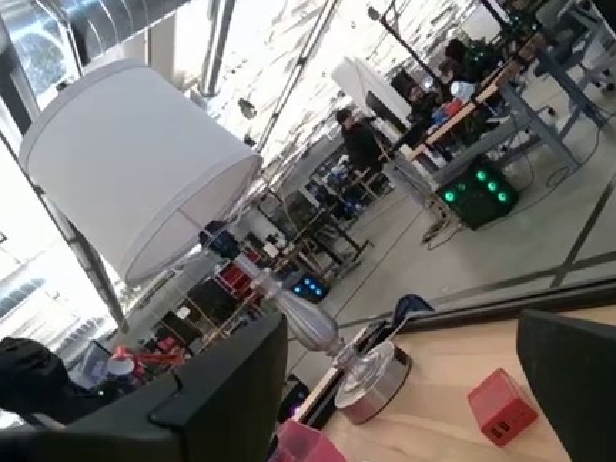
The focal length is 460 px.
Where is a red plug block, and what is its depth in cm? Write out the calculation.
Position in the image: (504, 414)
Opposite edges: (480, 385), (519, 432)
Apparent size = sqrt((519 - 480)^2 + (432 - 385)^2) = 61 px
Real size ≈ 5.5 cm
Depth = focal length * real size / apparent size = 460 * 5.5 / 61 = 41.5 cm
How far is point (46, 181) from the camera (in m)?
0.57
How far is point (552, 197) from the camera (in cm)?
309.5
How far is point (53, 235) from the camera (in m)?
4.46
